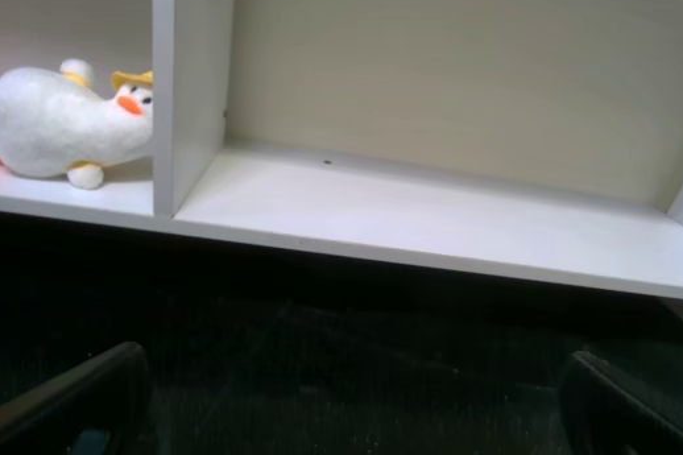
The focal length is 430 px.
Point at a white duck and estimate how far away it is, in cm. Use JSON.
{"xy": [59, 132], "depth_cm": 27.7}
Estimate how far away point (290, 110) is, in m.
0.449
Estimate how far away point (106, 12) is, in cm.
40.1
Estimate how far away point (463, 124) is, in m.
0.466
